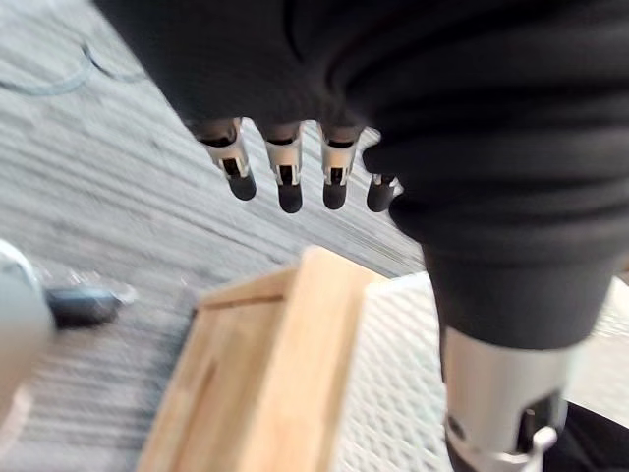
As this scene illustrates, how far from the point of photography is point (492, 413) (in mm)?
75

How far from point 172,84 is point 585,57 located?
79 millimetres

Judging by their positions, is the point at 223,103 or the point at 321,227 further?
the point at 321,227

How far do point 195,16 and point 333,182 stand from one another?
10.6 cm

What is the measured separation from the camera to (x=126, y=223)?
52.6cm

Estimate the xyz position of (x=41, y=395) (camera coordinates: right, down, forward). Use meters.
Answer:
(-0.407, 0.217, 0.423)

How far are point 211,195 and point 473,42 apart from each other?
64.3cm

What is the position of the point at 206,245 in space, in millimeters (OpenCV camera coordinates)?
(-234, 0, 598)

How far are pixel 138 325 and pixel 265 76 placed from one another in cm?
56.4

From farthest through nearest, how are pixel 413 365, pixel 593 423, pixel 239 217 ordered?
1. pixel 239 217
2. pixel 593 423
3. pixel 413 365

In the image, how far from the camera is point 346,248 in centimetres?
81.5

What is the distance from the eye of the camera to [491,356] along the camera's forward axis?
0.216 ft

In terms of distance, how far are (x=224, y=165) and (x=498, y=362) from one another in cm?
13.4

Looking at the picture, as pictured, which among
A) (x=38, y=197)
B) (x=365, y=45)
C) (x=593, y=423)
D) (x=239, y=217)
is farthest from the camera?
(x=239, y=217)

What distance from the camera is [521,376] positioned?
6.6 centimetres

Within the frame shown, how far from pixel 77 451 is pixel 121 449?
59mm

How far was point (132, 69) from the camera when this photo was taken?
58.0 cm

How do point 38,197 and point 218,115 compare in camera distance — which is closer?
point 218,115

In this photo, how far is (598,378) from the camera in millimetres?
247

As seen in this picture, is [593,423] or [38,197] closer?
[593,423]

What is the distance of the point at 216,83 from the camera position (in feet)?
0.227

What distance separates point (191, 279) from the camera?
22.42 inches

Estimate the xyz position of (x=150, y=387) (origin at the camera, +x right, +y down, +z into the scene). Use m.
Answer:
(-0.291, 0.241, 0.502)
